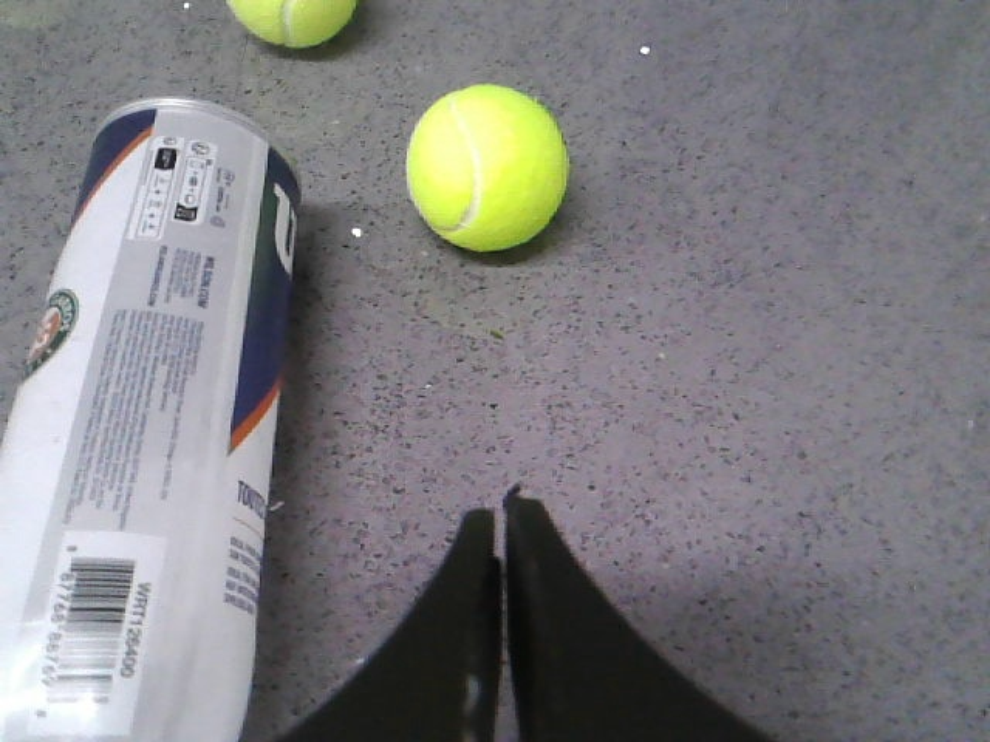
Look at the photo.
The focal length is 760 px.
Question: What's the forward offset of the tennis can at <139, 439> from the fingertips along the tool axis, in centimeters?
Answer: 8 cm

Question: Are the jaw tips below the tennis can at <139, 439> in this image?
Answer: yes

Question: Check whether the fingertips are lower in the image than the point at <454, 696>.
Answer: no

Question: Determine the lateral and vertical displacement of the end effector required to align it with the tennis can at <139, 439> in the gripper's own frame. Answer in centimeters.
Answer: left 10 cm / down 2 cm

